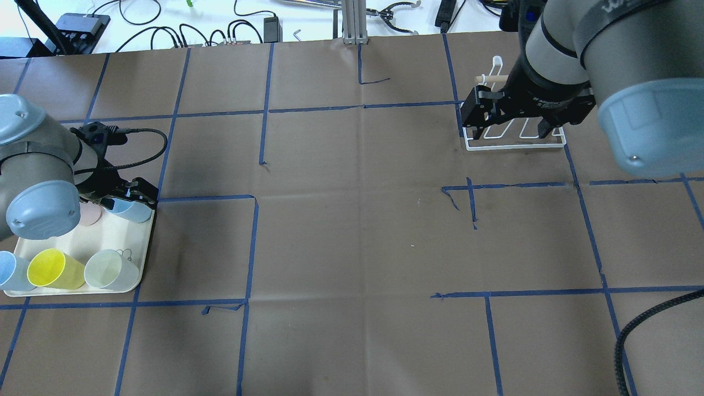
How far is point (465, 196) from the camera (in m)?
0.864
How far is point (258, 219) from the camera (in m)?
0.869
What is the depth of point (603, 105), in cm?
26.9
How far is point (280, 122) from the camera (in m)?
0.981
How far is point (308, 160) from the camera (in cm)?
92.9
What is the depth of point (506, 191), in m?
0.866
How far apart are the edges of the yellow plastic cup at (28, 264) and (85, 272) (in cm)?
12.0
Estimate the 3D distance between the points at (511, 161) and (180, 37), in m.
1.022
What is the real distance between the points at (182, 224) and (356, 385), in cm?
51.6
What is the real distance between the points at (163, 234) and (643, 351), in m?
1.005
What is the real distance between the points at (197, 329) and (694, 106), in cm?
81.9
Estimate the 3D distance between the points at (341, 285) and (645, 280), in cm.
61.2
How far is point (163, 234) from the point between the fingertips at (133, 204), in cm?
10.5
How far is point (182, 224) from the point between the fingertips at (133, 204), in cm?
11.4
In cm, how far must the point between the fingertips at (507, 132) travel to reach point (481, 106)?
11.7
